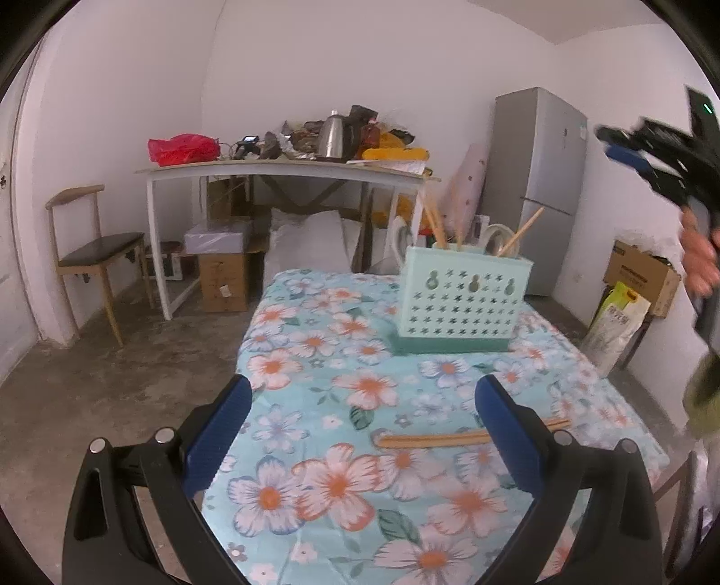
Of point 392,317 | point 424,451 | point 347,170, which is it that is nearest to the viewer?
point 424,451

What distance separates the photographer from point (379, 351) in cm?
34.8

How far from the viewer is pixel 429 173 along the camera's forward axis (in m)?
0.942

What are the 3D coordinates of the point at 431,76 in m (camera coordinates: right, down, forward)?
(0.570, -1.814, 1.603)

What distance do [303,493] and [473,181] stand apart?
7.581ft

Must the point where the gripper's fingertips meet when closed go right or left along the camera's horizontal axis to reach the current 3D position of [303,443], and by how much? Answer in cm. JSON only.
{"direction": "left", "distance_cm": 4.8}

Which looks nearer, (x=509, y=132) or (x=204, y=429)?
(x=204, y=429)

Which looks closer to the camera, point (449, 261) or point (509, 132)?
point (449, 261)

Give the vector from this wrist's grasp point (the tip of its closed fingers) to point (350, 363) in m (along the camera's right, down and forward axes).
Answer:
(-0.011, 0.034, 0.185)

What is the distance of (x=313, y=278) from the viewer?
20.50 inches

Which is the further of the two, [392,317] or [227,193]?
[227,193]

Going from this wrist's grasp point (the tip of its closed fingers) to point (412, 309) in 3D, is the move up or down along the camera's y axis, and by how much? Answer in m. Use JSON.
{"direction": "up", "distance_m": 0.027}

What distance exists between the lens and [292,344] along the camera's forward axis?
0.331 metres

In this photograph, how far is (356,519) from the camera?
151 mm

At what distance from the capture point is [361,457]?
0.202m

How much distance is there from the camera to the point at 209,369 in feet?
2.959

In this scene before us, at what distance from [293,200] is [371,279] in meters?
1.500

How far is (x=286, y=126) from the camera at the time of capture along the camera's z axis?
4.936 feet

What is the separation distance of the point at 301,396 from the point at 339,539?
14.4 cm

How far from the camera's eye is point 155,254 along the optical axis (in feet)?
3.141

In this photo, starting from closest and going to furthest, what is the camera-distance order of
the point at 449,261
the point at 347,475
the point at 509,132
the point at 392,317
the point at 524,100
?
the point at 347,475
the point at 449,261
the point at 392,317
the point at 524,100
the point at 509,132

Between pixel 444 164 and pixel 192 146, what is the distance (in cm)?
185.3

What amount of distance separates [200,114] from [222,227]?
58.14 inches

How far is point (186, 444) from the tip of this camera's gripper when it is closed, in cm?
8.6

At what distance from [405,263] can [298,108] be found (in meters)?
2.049

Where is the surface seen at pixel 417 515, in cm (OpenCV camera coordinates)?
(4.2, 15.4, 15.4)

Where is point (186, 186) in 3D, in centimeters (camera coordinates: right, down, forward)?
(-136.9, -92.2, 172.8)
